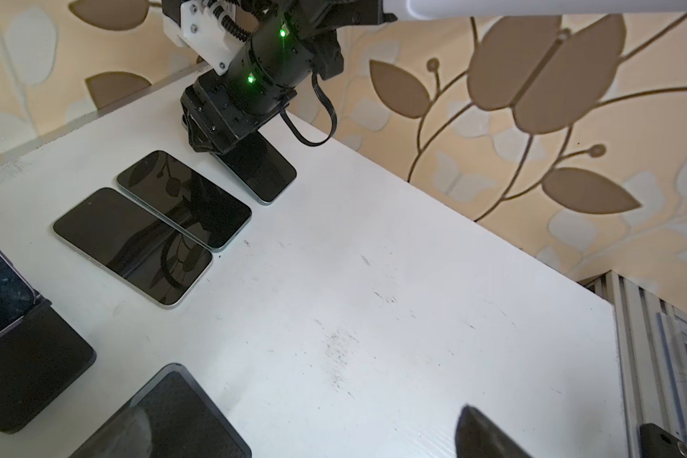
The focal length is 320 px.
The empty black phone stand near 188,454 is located 9.0 cm from the end effector's fingertips.
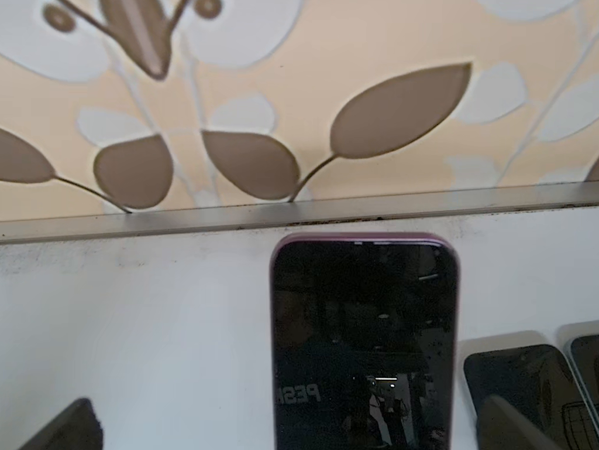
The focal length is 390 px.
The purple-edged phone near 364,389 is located 7.1 cm from the end effector's fingertips.
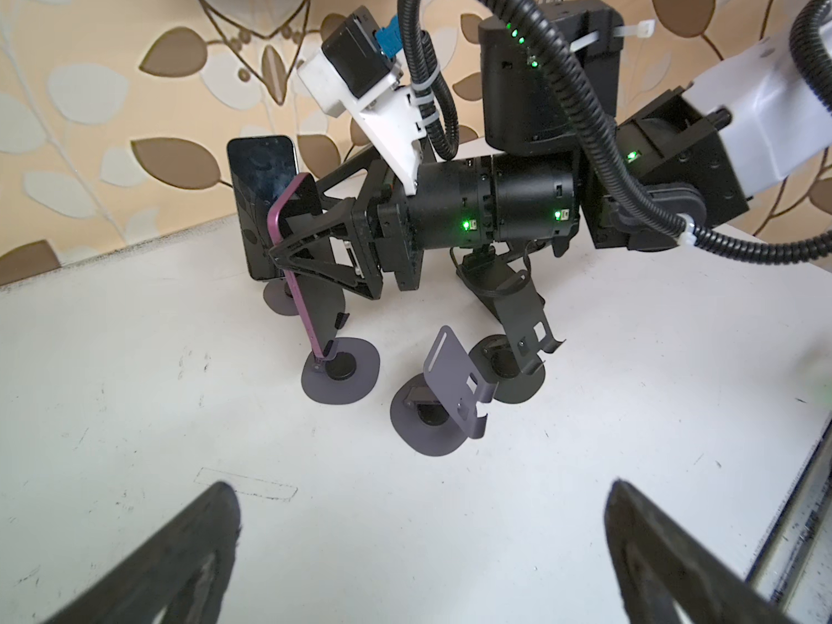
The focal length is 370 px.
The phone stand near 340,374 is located 31.3 cm from the end effector's fingertips.
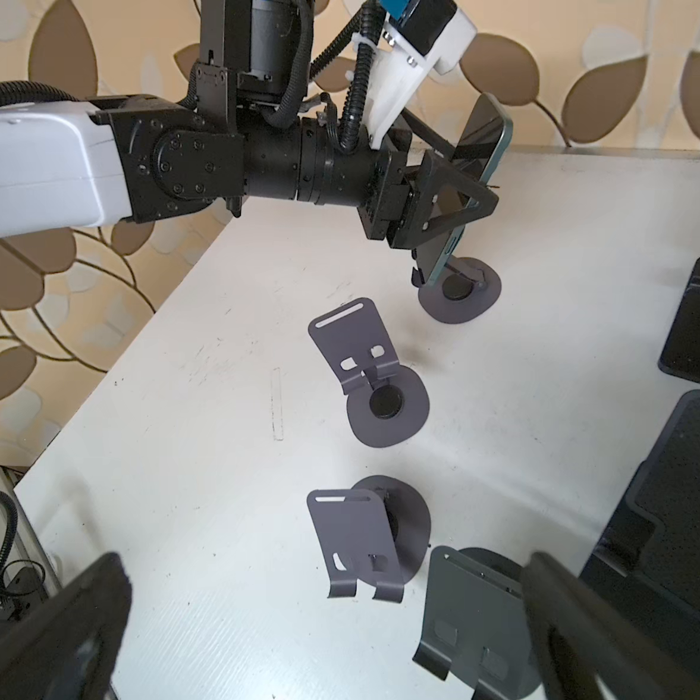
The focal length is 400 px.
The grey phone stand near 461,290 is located 38.6 cm from the end effector's fingertips.
